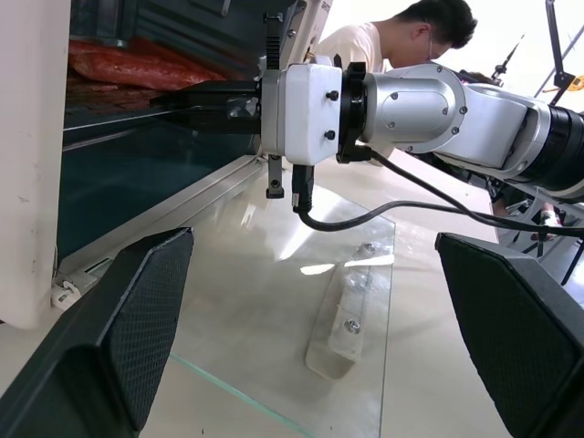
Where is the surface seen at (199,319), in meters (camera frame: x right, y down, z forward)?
(-0.059, 0.064, 0.231)

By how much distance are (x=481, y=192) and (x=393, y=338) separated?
53.4 cm

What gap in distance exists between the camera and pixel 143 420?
0.07 metres

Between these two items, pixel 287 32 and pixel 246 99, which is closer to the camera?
pixel 246 99

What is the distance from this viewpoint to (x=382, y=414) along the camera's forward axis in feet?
0.73

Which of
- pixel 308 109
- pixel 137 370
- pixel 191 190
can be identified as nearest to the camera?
pixel 137 370

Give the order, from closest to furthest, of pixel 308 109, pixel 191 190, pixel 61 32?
pixel 61 32, pixel 308 109, pixel 191 190

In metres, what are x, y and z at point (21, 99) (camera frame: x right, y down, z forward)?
(-0.075, -0.034, 0.098)

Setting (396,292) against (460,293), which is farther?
(396,292)

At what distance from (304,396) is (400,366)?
8.4 cm

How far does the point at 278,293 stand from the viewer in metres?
0.28

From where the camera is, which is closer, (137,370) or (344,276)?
(137,370)

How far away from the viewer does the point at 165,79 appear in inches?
10.68

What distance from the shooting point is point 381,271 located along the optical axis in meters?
0.35

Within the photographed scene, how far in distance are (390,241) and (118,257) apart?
356 millimetres

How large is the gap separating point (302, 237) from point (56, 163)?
0.25m

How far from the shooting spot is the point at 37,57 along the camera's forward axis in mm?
96

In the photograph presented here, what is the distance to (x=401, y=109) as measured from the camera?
0.722 feet

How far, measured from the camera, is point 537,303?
0.209ft

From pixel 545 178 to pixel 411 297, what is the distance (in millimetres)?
147

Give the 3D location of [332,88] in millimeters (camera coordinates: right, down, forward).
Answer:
(23, -73, 197)

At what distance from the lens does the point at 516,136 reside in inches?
9.21

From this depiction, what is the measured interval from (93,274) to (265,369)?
113 mm
